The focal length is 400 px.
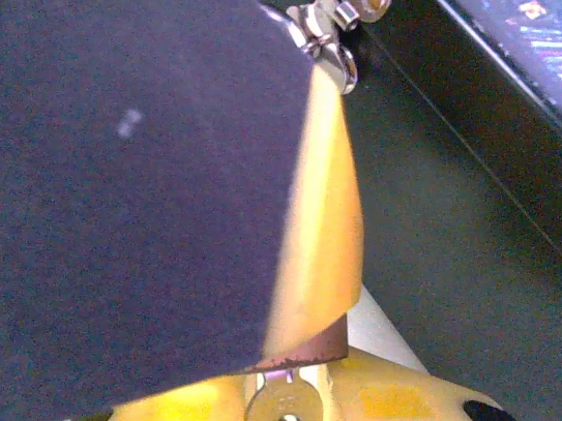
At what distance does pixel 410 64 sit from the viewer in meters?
0.08

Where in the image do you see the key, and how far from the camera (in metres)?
(283, 419), 0.063 metres

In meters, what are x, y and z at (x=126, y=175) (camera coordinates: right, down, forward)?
(-0.013, -0.003, 0.034)

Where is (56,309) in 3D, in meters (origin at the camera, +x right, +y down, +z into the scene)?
(-0.017, 0.007, 0.030)

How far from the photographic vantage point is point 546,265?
7.8cm

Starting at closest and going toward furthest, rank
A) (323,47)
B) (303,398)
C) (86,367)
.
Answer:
(86,367), (303,398), (323,47)

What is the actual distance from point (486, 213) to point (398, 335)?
0.217 feet

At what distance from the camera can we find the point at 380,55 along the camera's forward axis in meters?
0.09

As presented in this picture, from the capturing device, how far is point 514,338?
0.309 feet

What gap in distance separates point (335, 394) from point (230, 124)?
0.05 m

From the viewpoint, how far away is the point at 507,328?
0.09 m

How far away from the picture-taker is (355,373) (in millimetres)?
74

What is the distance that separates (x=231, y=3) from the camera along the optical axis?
43 mm

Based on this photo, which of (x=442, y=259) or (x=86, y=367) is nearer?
(x=86, y=367)

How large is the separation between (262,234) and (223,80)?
16 mm

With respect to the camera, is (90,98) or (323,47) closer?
(90,98)

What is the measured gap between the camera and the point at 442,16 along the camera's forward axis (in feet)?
0.23

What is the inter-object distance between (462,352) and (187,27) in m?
0.11
